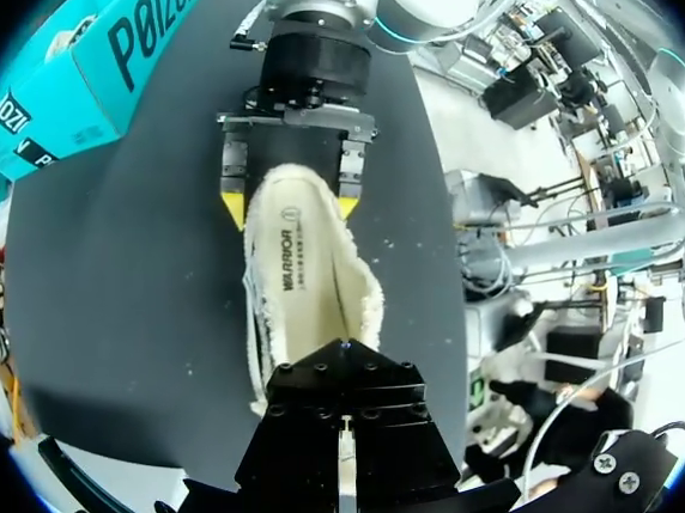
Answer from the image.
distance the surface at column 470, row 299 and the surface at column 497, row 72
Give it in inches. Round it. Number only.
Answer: 74
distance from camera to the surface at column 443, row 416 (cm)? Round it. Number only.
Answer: 28
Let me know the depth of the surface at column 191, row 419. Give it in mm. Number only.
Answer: 179
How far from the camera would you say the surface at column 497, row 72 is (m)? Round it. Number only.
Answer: 1.35
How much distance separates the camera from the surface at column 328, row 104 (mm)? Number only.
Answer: 180
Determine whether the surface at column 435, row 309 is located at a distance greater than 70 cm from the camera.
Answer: no
